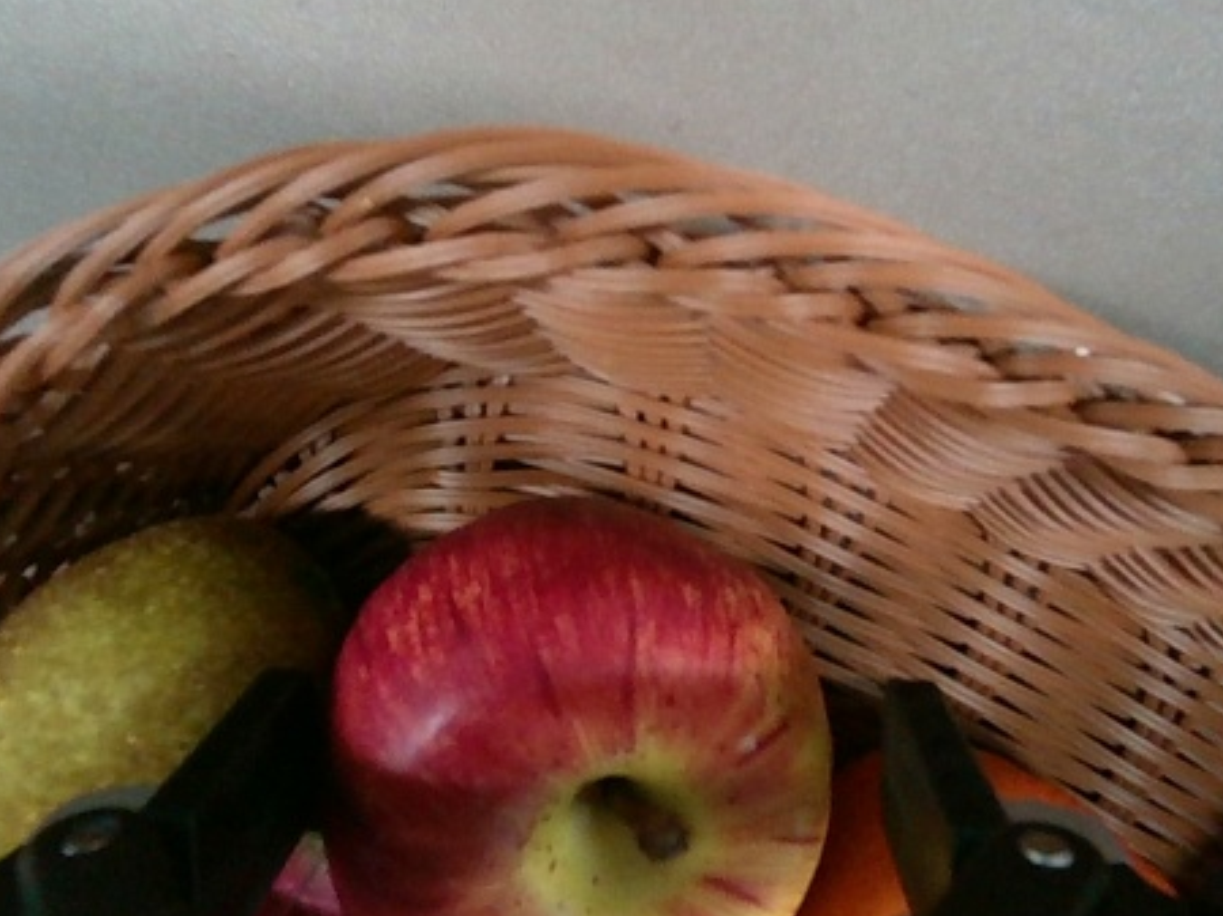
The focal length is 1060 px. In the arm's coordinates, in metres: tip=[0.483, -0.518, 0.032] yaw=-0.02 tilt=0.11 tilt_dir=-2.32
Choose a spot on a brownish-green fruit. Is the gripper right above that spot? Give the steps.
Brownish-green fruit: at (85, 680)
Going straight down, the gripper lands at: (600, 746)
Gap right in the picture ~ -0.064 m
Gap up in the picture ~ 0.025 m
Picture right, in the arm's axes = (cos(yaw), sin(yaw)) = (cos(-0.02), sin(-0.02)) = (1.000, -0.020)
Picture up, in the arm's axes = (-sin(yaw), cos(yaw)) = (0.020, 1.000)
Move = gap right * picture right + gap up * picture up = -0.064 * (1.000, -0.020) + 0.025 * (0.020, 1.000) = (-0.064, 0.026) m
New position = tip + move = (0.483, -0.518) + (-0.064, 0.026) = (0.419, -0.492) m
Distance to move = sqrt((-0.064)**2 + 0.026**2) = 0.069 m
Lined up (within 0.02 m)? 0.069 >= 0.02, so no
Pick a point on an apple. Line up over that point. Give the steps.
Apple: at (577, 743)
Going straight down, the gripper lands at: (600, 746)
Gap right in the picture ~ 0.003 m
Gap up in the picture ~ 0.021 m
Picture right, in the arm's axes = (cos(yaw), sin(yaw)) = (cos(-0.02), sin(-0.02)) = (1.000, -0.020)
Picture up, in the arm's axes = (-sin(yaw), cos(yaw)) = (0.020, 1.000)
Move = gap right * picture right + gap up * picture up = 0.003 * (1.000, -0.020) + 0.021 * (0.020, 1.000) = (0.003, 0.021) m
New position = tip + move = (0.483, -0.518) + (0.003, 0.021) = (0.486, -0.497) m
Distance to move = sqrt(0.003**2 + 0.021**2) = 0.021 m
Lined up before the move (within 0.02 m)? 0.021 >= 0.02, so no
